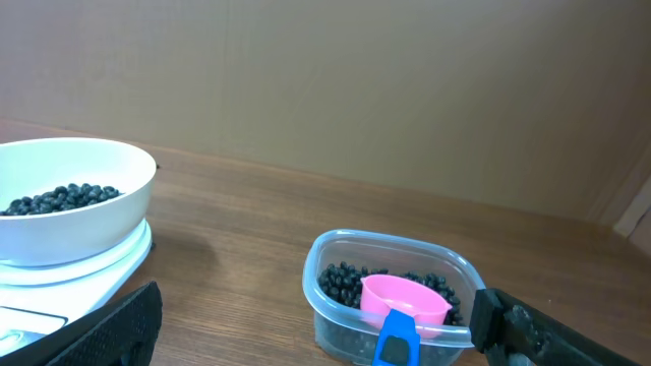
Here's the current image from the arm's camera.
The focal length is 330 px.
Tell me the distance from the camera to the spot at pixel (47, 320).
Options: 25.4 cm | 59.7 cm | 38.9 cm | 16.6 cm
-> 25.4 cm
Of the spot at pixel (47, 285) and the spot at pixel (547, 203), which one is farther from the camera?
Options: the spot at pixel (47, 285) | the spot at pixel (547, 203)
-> the spot at pixel (547, 203)
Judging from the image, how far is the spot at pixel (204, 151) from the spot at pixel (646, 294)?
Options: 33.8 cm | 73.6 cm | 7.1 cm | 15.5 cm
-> 73.6 cm
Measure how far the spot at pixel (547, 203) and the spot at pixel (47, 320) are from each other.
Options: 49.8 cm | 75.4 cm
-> 75.4 cm
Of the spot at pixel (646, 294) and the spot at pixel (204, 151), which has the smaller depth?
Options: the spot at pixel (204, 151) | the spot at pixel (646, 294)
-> the spot at pixel (646, 294)
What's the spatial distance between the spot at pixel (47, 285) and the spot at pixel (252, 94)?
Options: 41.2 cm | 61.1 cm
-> 41.2 cm
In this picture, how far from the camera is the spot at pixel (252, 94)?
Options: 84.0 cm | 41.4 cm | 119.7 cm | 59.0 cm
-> 59.0 cm
